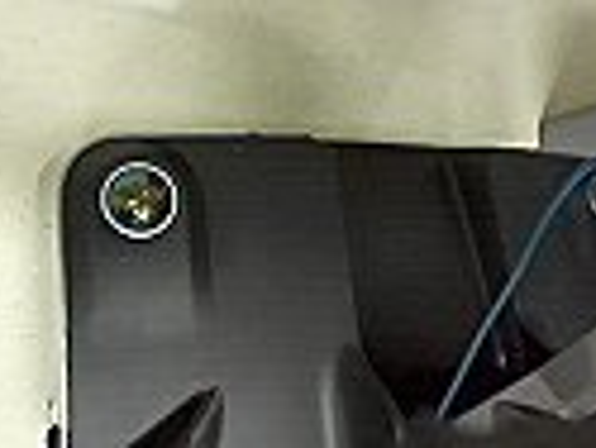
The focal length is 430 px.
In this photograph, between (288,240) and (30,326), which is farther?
(30,326)

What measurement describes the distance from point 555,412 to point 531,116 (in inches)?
34.08

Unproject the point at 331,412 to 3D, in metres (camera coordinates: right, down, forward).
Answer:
(0.026, 0.148, 0.342)

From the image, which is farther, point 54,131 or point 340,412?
point 54,131

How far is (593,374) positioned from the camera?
233 millimetres

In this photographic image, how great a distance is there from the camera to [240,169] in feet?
1.16

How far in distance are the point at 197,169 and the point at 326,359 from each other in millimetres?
184

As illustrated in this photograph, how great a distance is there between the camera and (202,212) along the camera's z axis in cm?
33.5

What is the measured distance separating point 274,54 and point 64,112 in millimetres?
325

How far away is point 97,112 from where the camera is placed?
57.2 centimetres

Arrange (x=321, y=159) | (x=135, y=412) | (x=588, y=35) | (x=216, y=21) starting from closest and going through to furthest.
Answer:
(x=135, y=412), (x=321, y=159), (x=216, y=21), (x=588, y=35)

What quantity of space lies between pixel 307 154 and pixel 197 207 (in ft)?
0.35

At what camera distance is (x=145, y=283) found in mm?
312

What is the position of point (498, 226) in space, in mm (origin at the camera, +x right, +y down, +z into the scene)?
(212, 3, 466)

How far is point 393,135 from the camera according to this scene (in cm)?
78.9

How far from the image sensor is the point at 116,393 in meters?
0.30

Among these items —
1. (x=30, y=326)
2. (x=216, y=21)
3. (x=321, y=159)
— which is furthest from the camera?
(x=216, y=21)

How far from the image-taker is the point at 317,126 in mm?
719

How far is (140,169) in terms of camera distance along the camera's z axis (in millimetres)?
308

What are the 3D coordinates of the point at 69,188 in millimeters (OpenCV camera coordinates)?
(-159, -25, 296)

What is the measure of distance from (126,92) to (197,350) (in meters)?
0.42

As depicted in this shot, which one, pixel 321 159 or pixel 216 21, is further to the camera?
pixel 216 21

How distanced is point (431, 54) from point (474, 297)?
55.3 centimetres
